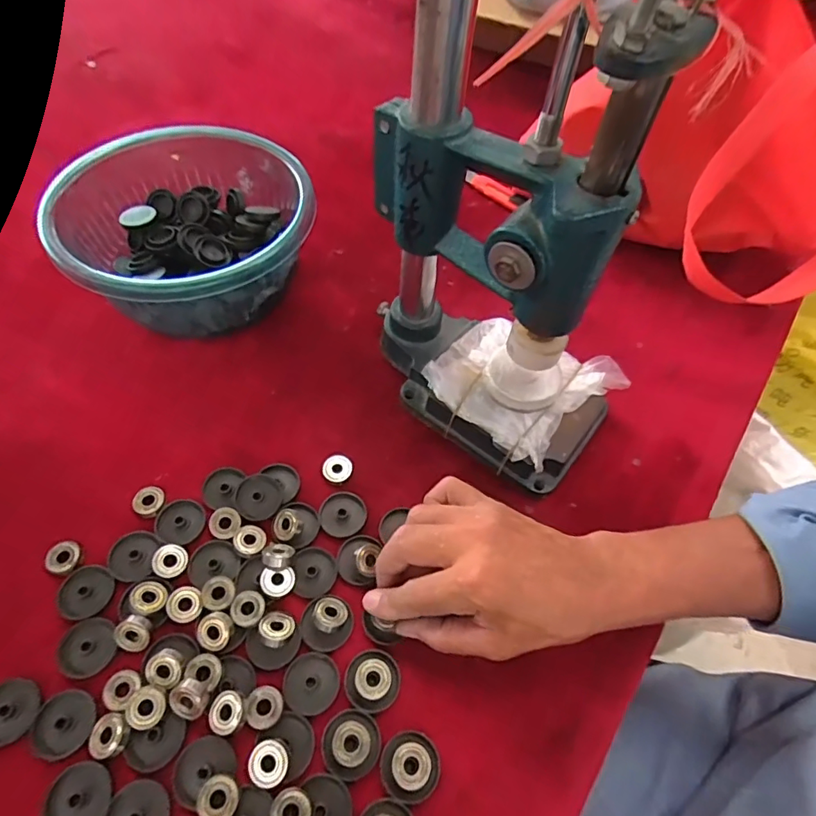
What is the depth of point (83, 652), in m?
0.30
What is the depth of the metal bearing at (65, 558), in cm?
33.4
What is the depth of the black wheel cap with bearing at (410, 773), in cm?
28.0
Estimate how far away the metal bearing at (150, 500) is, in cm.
35.8
